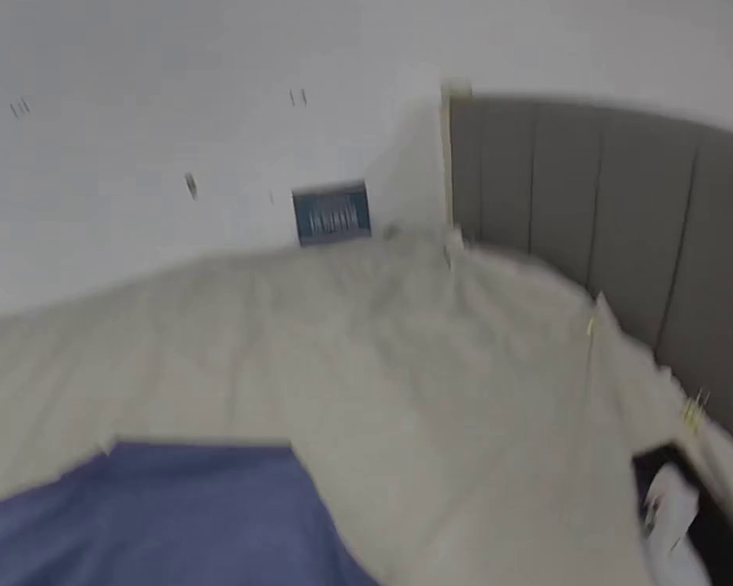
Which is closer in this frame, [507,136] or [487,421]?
[487,421]

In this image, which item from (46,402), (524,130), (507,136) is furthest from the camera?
(507,136)

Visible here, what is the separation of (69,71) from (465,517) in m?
1.08

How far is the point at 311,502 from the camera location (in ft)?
1.11

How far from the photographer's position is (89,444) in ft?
1.31

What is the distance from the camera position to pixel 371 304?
677mm

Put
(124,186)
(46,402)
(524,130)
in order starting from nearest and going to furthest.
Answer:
(46,402), (524,130), (124,186)

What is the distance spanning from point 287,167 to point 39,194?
582mm

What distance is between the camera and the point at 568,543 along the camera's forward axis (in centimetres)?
30.4

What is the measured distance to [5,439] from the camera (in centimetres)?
39.7

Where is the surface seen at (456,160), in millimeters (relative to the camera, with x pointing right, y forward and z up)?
(210, 989, 295)

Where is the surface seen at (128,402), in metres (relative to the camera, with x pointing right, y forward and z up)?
(-0.284, 0.473, -0.127)

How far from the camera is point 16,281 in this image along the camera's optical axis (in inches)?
34.25

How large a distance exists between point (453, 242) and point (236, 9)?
0.67 metres

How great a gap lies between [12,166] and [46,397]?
2.166ft

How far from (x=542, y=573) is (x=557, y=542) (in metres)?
0.03

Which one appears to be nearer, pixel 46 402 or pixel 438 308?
pixel 46 402

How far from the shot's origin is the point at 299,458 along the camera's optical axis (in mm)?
395

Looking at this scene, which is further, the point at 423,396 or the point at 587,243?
the point at 587,243

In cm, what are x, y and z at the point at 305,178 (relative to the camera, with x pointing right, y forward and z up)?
(-13.0, 103.7, 27.0)

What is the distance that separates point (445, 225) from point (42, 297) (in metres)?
1.04

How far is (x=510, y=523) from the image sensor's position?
32.5 centimetres

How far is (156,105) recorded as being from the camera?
87.3 centimetres
